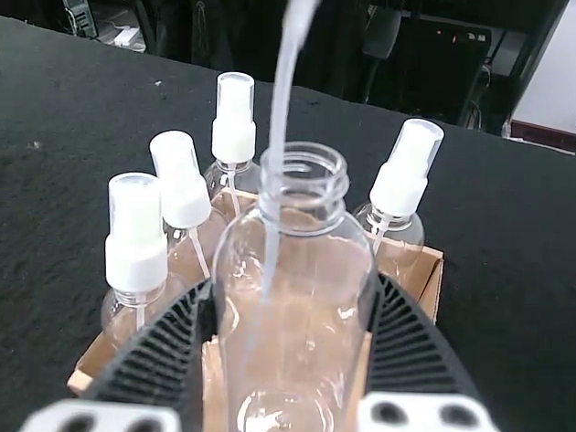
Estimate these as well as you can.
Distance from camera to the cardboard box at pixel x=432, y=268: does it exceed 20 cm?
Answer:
yep
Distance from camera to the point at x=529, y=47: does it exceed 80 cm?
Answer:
yep
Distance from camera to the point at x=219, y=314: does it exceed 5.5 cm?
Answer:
yep
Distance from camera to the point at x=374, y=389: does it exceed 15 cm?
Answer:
nope
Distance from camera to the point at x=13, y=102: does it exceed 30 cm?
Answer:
yep
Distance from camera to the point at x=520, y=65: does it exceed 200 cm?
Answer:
nope
